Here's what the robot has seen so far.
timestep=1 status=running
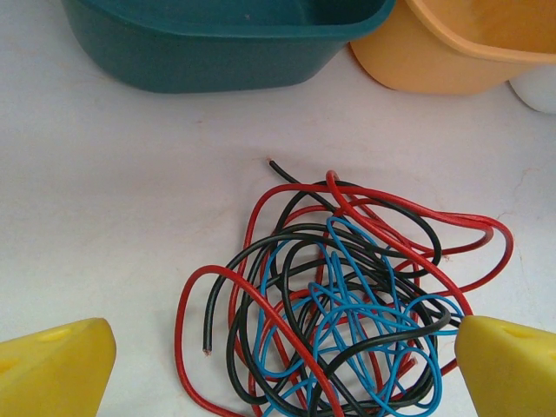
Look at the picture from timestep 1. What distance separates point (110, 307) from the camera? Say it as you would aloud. One hundred forty-seven millimetres.
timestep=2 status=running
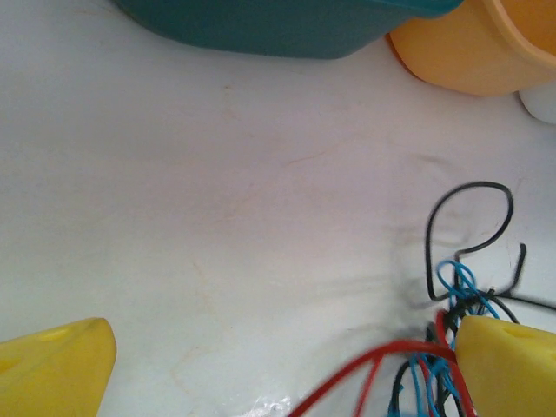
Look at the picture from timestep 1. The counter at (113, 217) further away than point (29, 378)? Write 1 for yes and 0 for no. 1
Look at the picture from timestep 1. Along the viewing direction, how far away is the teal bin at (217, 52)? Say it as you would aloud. One hundred forty-one millimetres.
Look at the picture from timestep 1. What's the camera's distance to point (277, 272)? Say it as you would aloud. One hundred seventy-eight millimetres.
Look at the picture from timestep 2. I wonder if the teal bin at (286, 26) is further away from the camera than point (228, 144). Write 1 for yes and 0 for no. 0
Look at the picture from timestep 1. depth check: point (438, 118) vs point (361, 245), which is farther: Point (438, 118).
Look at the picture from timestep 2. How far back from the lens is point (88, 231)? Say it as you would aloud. One hundred sixteen millimetres.
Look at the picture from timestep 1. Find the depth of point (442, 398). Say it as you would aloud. Two hundred millimetres.
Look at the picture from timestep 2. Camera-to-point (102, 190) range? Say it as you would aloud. One hundred twenty millimetres.
